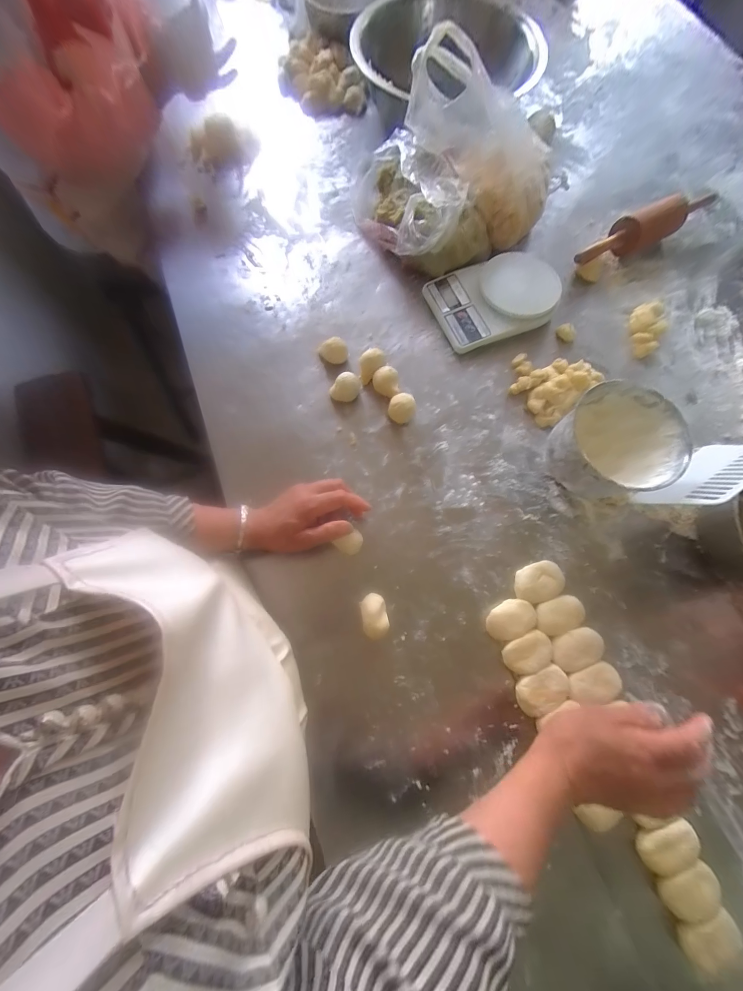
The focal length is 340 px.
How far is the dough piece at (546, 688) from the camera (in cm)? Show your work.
Endpoints: (517, 703), (568, 678)
Real size ≈ 7.1 cm
Size in pixels = sqrt((568 - 517)^2 + (703 - 678)^2) = 57 px
Depth = focal length * real size / size in pixels = 340 * 7.1 / 57 = 42.4 cm
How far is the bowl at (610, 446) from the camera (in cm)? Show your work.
Endpoints: (546, 445), (692, 445)
Real size ≈ 20.9 cm
Size in pixels = 692 - 546 = 146 px
Depth = focal length * real size / size in pixels = 340 * 20.9 / 146 = 48.7 cm
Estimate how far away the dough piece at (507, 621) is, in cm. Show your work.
Endpoints: (487, 632), (534, 608)
Real size ≈ 7.0 cm
Size in pixels = sqrt((534 - 487)^2 + (632 - 608)^2) = 53 px
Depth = focal length * real size / size in pixels = 340 * 7.0 / 53 = 44.9 cm
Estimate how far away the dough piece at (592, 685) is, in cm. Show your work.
Endpoints: (569, 682), (622, 682)
Real size ≈ 6.8 cm
Size in pixels = 622 - 569 = 53 px
Depth = focal length * real size / size in pixels = 340 * 6.8 / 53 = 43.6 cm
